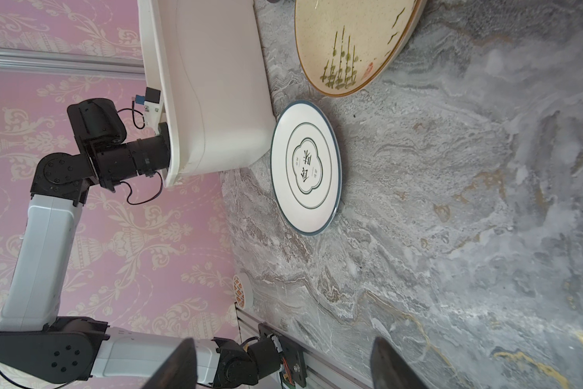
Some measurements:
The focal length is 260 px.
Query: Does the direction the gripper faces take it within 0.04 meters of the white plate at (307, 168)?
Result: no
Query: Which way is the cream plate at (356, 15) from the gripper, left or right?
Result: right
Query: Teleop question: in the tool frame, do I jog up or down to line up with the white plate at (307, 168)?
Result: down
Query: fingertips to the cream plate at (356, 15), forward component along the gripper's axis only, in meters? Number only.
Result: 0.267
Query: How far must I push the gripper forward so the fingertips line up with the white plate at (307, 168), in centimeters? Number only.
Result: 31.1
